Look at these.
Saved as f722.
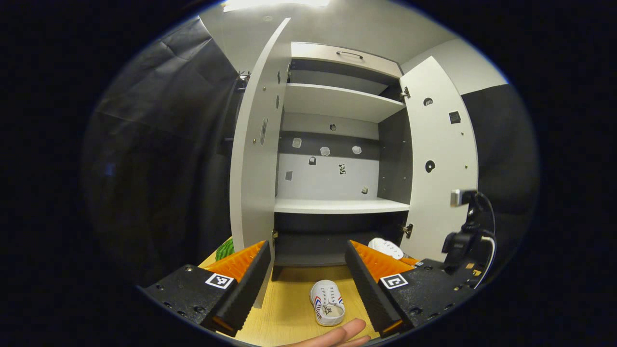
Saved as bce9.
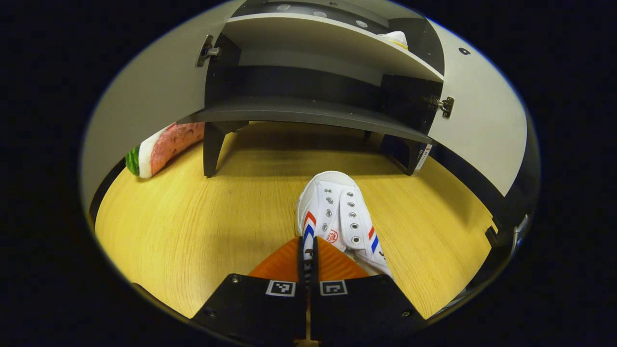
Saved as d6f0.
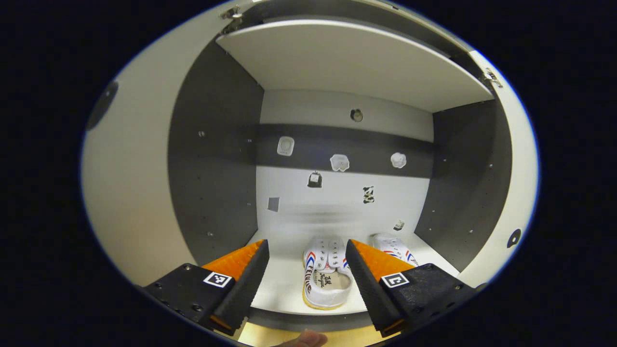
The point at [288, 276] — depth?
The point at [288, 276] sits about 23.0 cm away.
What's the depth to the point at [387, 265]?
Depth: 8.5 cm.
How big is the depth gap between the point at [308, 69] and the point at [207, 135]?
Roughly 6.8 cm.
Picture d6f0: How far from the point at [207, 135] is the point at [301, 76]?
I get 23.8 cm.
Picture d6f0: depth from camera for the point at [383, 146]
Roughly 35.6 cm from the viewpoint.
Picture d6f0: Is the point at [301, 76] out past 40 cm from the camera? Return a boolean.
false
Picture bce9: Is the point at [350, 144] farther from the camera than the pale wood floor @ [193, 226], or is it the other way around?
I'd go with the point at [350, 144].
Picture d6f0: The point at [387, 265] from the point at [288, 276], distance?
Around 22.4 cm, point to point.
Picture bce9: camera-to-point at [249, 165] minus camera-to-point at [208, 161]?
My estimate is 5.9 cm.
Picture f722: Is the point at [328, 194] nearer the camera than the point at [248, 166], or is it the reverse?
Should be the point at [248, 166].
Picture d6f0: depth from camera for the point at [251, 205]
The point at [251, 205] sits about 36.2 cm away.
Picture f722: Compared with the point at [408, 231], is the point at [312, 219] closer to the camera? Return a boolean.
false
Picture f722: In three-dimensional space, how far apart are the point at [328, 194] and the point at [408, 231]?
Somewhere around 40.7 cm.
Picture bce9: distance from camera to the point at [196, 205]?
That's 17.6 cm.
